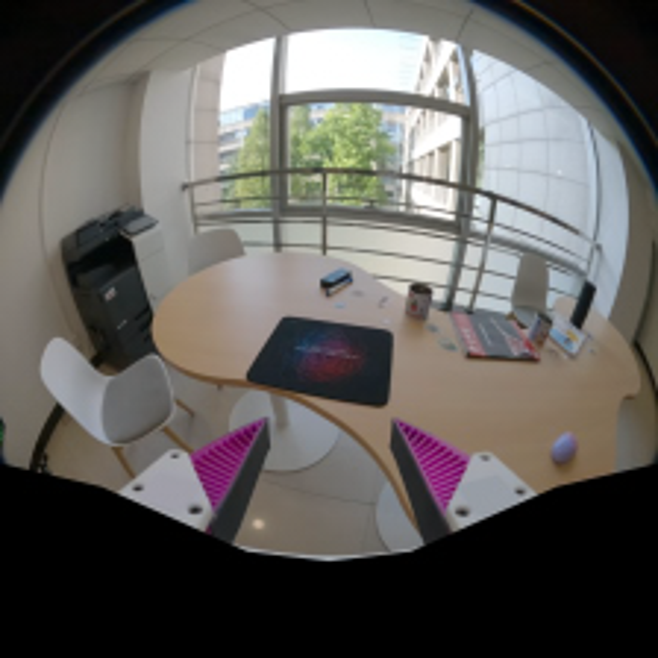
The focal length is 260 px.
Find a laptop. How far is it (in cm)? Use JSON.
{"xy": [494, 333], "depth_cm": 65.4}
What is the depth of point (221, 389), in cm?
145.1
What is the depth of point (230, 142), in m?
1.685
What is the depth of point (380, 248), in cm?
196.6
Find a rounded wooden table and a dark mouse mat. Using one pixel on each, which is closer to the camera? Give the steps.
Rounded wooden table: at (265, 309), depth ≈ 74.6 cm
Dark mouse mat: at (321, 359), depth ≈ 57.1 cm
Depths: 57.1 < 74.6
Closer to the camera: dark mouse mat
